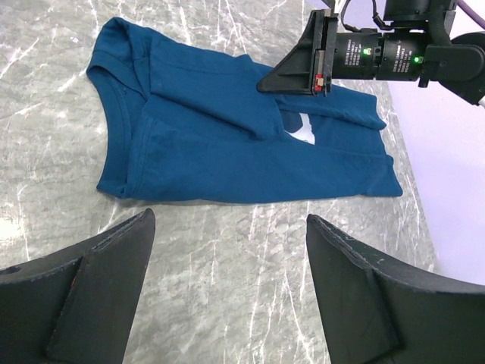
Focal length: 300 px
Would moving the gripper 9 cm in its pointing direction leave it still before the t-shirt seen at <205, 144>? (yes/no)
yes
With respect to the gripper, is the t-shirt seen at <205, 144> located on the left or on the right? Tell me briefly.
My answer: left.
